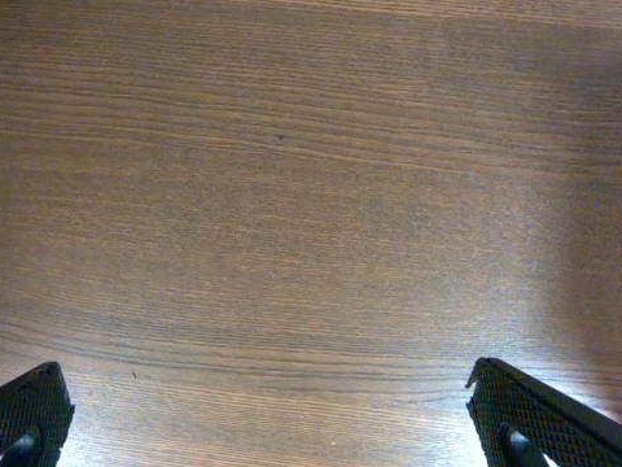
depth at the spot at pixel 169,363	306 mm
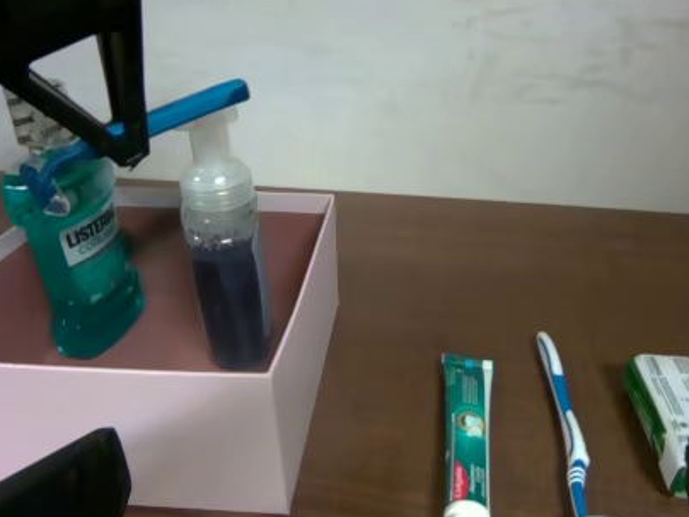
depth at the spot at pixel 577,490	272 mm
